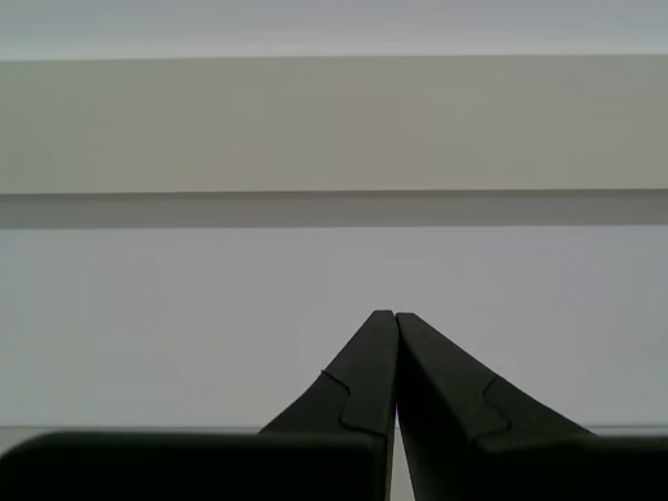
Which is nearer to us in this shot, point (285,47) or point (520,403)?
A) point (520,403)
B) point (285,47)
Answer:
A
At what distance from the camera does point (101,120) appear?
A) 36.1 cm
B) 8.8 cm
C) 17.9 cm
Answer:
A
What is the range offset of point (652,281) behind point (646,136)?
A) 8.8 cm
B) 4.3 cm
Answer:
A
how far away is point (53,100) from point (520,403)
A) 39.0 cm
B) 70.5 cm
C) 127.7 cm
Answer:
A
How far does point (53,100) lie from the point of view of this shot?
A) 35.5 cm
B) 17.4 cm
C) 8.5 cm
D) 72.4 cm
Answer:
A
